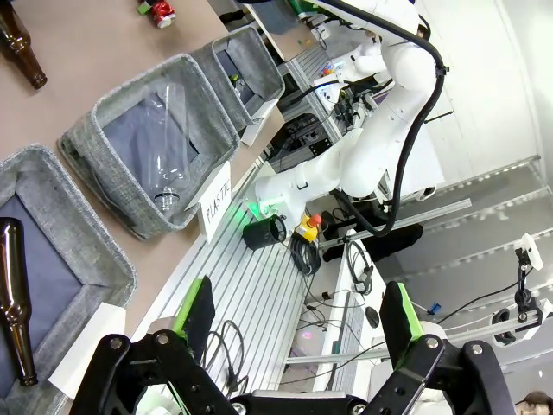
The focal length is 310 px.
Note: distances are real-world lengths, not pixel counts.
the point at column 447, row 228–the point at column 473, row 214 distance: 43.5 centimeters.
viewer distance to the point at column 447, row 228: 384.1 centimeters.
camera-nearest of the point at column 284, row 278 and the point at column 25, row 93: The point at column 25, row 93.
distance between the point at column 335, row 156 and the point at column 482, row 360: 81.3 centimeters.
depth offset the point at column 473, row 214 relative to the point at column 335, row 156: 286.6 centimeters.
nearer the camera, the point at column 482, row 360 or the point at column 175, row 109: The point at column 482, row 360.
